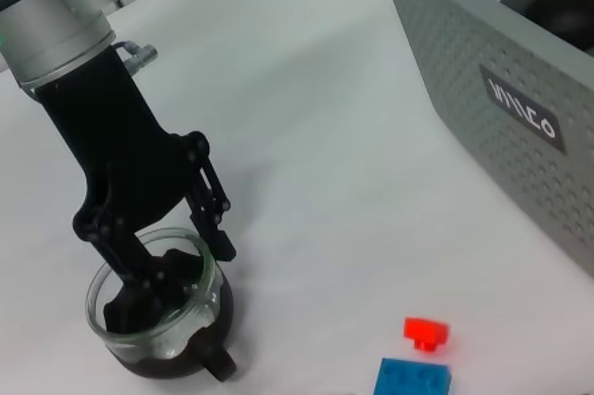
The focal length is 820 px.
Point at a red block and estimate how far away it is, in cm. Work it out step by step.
Pixel: (428, 335)
Edges: (404, 330), (446, 340)
Apparent size = √((446 - 404)² + (340 - 330)²) = 43 px
Physical size ≈ 2.0 cm
Distance from the camera = focal length · physical size / apparent size = 820 · 2.0 / 43 = 38.1 cm
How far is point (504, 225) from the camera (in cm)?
43.1
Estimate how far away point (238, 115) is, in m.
0.603
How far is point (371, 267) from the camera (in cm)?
44.6
